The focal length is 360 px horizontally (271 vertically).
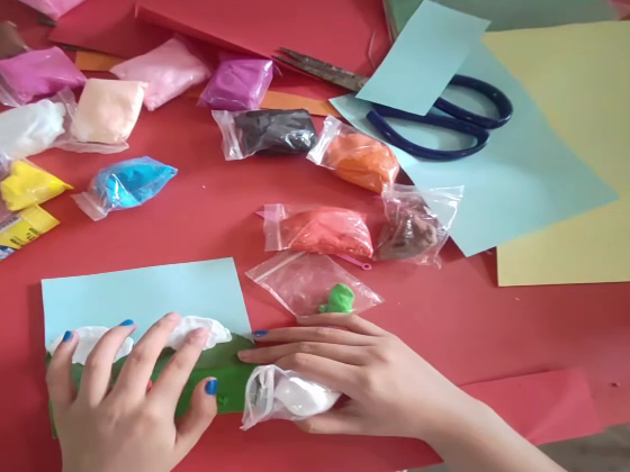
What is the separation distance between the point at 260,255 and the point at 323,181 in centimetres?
9.8

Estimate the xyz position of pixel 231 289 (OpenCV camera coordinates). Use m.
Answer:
(-0.062, 0.053, 0.263)

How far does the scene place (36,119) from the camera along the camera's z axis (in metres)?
0.266

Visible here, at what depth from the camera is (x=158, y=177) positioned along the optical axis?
258 mm

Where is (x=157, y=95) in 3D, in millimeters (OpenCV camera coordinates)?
(-128, -149, 305)

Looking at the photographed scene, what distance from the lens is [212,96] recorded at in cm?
30.5

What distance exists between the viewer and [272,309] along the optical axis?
0.263 meters

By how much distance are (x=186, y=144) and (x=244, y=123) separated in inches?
2.06

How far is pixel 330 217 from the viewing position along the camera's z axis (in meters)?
0.282

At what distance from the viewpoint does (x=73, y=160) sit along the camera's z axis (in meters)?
0.281

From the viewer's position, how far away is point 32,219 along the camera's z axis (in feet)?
0.759

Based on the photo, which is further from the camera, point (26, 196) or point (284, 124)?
point (284, 124)

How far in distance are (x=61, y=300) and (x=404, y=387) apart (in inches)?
9.57

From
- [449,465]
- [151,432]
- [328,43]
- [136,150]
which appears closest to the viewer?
[151,432]

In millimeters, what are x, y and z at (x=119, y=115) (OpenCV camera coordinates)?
(-153, -125, 284)

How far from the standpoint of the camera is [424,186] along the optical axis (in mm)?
324

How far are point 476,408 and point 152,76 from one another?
39.3 centimetres

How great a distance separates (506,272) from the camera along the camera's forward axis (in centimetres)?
32.2

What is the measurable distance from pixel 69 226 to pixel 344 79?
0.280m

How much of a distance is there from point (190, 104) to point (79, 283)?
8.46 inches

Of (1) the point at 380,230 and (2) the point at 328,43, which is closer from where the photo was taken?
(1) the point at 380,230

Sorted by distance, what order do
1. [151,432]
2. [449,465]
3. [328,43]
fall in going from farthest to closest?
[328,43] → [449,465] → [151,432]

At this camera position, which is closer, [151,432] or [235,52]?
[151,432]
